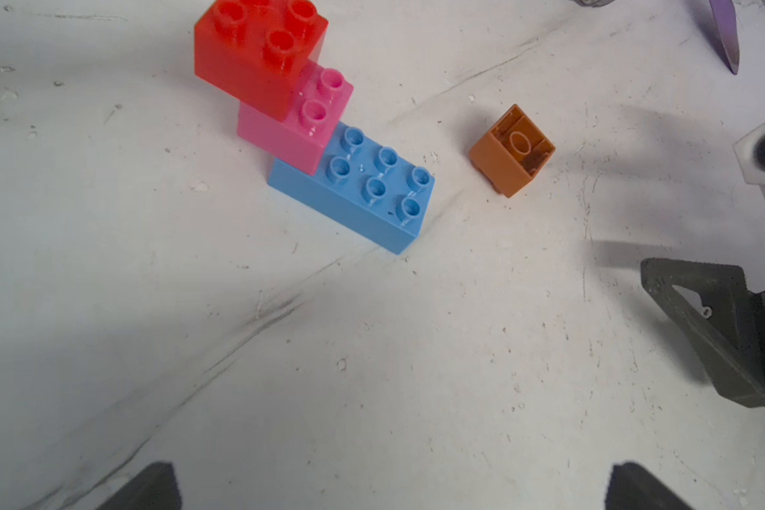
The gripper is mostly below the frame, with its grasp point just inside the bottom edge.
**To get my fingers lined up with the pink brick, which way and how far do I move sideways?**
4 cm left

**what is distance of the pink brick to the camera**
15 cm

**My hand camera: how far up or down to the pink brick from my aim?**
5 cm up

